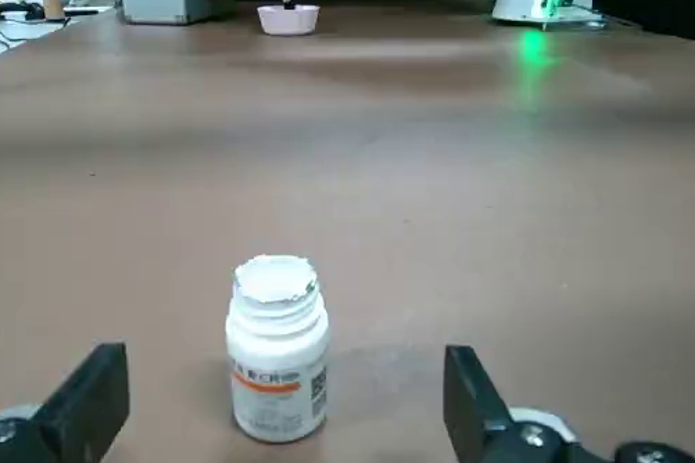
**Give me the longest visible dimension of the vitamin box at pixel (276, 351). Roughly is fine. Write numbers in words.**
sixty-two millimetres

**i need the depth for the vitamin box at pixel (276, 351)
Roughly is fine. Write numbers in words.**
one hundred sixty-four millimetres

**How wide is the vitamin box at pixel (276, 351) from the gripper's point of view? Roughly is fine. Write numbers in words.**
thirty-one millimetres

